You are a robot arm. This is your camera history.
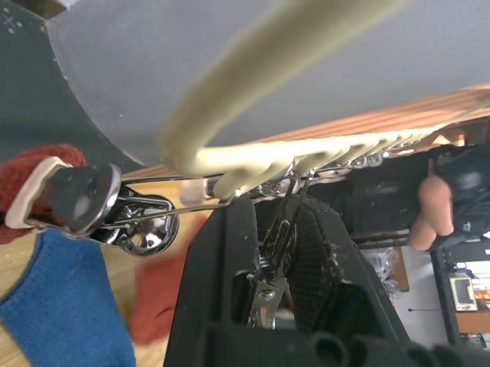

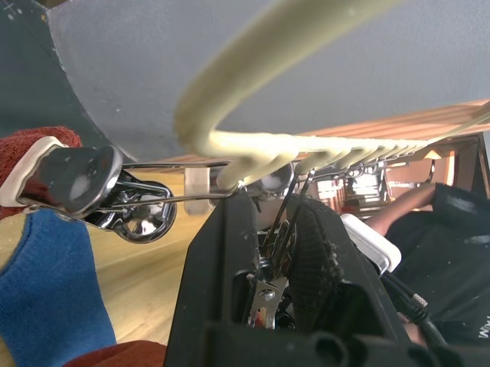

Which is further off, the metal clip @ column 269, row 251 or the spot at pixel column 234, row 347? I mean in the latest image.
The metal clip @ column 269, row 251
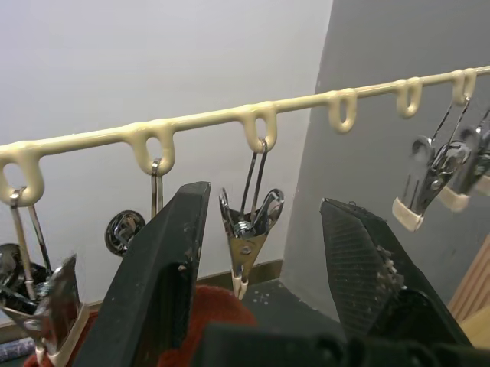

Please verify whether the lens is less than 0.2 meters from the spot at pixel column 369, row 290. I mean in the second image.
Yes
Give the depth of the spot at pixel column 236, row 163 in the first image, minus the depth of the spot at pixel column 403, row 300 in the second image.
-0.096 meters
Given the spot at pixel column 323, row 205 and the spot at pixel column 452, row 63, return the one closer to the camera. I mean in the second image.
The spot at pixel column 323, row 205
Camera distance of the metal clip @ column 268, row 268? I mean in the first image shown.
0.093 meters
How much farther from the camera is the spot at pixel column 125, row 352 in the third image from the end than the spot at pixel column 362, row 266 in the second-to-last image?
0.252 meters
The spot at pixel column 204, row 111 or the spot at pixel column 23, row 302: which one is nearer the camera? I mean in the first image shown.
The spot at pixel column 204, row 111
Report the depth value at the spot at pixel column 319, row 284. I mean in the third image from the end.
0.068 meters
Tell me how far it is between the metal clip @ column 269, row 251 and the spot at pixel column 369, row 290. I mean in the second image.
0.036 meters
